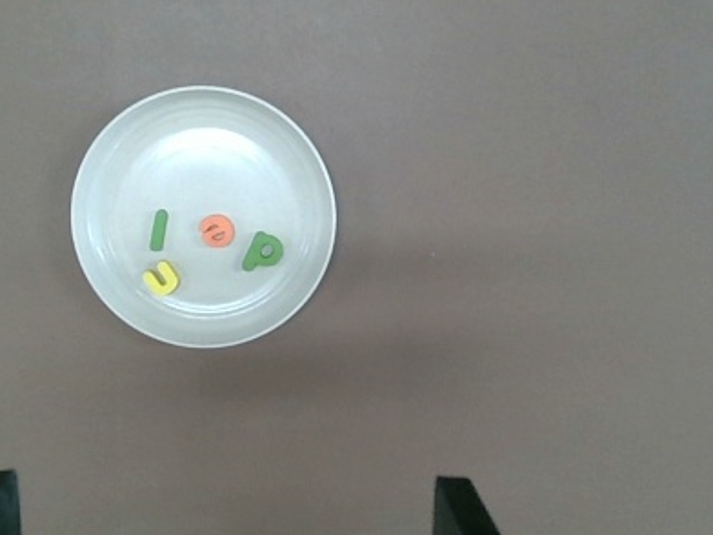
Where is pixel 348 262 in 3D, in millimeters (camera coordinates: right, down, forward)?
(-8, -4, 559)

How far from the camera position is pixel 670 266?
58.8 centimetres

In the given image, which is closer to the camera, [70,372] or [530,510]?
[70,372]

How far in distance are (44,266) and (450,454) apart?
361mm

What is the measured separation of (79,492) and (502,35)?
0.498 meters

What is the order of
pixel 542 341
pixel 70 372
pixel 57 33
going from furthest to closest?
pixel 542 341 > pixel 70 372 > pixel 57 33

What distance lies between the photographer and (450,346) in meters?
0.580

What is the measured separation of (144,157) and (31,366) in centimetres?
19.4

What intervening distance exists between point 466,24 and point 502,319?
0.759ft

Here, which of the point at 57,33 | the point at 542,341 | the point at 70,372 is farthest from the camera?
the point at 542,341

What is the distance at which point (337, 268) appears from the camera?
1.833 ft

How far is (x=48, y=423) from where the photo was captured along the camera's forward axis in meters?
0.557

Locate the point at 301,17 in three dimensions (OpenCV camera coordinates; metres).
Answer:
(-0.042, -0.188, 0.520)

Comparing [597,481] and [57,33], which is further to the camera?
[597,481]

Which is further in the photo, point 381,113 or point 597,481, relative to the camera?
point 597,481

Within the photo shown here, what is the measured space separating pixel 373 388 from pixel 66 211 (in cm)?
28.2

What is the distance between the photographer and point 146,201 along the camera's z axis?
0.529m

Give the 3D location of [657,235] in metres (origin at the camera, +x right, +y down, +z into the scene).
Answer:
(0.236, -0.026, 0.582)

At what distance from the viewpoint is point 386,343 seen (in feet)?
1.883

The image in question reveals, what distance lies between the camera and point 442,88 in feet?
1.776

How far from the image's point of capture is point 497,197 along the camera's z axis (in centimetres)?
56.2

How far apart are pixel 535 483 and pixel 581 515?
0.161 ft

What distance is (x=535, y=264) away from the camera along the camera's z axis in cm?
57.5
